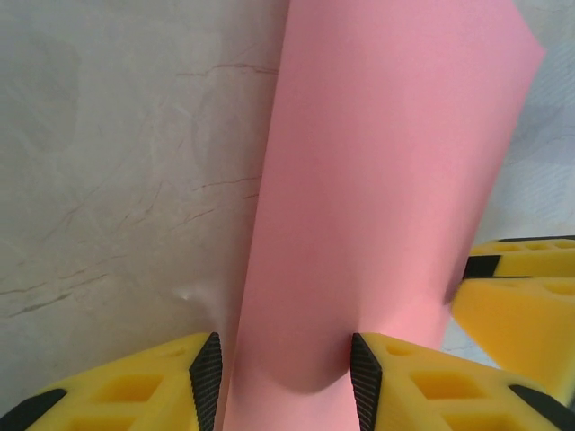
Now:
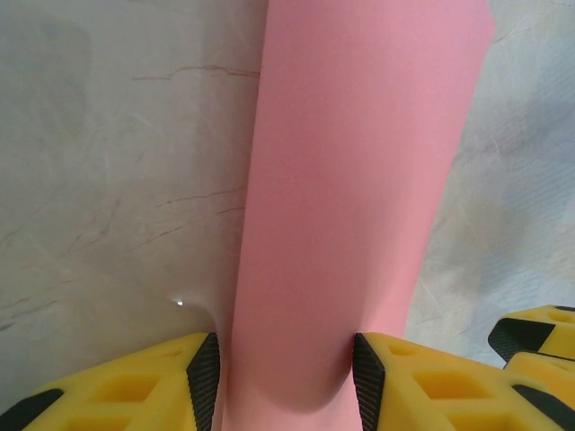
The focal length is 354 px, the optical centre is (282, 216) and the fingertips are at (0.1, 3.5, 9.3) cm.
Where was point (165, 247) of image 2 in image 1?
[199, 227]
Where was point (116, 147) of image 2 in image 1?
[161, 134]
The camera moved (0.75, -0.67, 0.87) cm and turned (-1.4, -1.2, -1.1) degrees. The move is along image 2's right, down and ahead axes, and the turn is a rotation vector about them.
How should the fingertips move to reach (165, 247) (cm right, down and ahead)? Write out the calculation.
Match in image 1: (199, 227)
Lens distortion: small
Without the rotation = (199, 227) rotated by (1.4, 1.2, 1.1) degrees = (207, 217)
Shift in x = 207 - 165 = 42 px
Pixels from centre = 207 - 282 = -75 px
Depth = (focal length * move right - pixels from centre * move ahead) / shift = (354 * 0.75 - (-75) * 0.87) / 42 = (265.5 - (-65.25)) / 42 = 330.75 / 42 = 7.9 cm
Right of the camera = (x - centre x) * depth / focal length = (165 - 282) * 7.9 / 354 = -2.6 cm
Down from the camera = (y - centre y) * depth / focal length = (247 - 216) * 7.9 / 354 = 0.7 cm
Offset = (right, down, depth) - fingertips = (-2.6, 0.7, 7.9) - (0.1, 3.5, 9.3) = (-2.7, -2.8, -1.4) cm
Between the fingers? no
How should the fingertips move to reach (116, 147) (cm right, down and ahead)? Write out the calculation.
Match in image 1: (161, 134)
Lens distortion: small
Without the rotation = (161, 134) rotated by (1.4, 1.2, 1.1) degrees = (170, 123)
Shift in x = 170 - 116 = 54 px
Pixels from centre = 170 - 282 = -112 px
Depth = (focal length * move right - pixels from centre * move ahead) / shift = (354 * 0.75 - (-112) * 0.87) / 54 = (265.5 - (-97.44)) / 54 = 362.94 / 54 = 6.7 cm
Right of the camera = (x - centre x) * depth / focal length = (116 - 282) * 6.7 / 354 = -3.1 cm
Down from the camera = (y - centre y) * depth / focal length = (147 - 216) * 6.7 / 354 = -1.3 cm
Offset = (right, down, depth) - fingertips = (-3.1, -1.3, 6.7) - (0.1, 3.5, 9.3) = (-3.2, -4.8, -2.6) cm
Between the fingers? no
